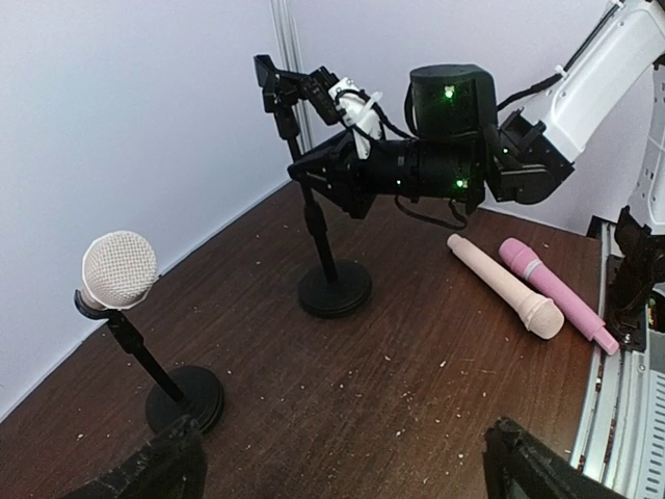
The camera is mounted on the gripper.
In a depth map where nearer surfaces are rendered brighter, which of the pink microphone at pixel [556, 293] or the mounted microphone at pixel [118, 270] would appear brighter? the mounted microphone
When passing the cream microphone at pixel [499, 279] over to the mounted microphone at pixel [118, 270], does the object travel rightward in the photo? no
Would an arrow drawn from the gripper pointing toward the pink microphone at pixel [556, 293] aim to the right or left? right
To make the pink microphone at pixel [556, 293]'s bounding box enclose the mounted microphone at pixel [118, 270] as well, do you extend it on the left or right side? left
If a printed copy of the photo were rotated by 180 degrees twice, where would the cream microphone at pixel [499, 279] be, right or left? right
